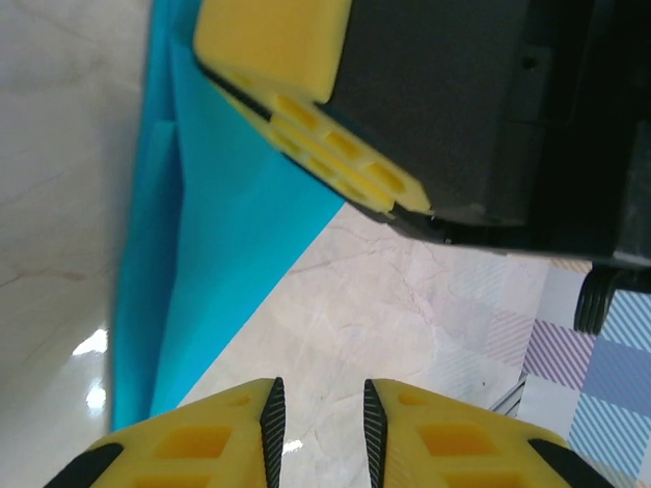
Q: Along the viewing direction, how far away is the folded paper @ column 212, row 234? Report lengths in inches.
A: 4.6 inches
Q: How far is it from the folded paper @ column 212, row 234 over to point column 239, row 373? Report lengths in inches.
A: 2.1 inches
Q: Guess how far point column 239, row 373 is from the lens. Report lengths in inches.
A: 5.4 inches
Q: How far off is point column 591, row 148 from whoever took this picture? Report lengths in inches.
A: 3.0 inches
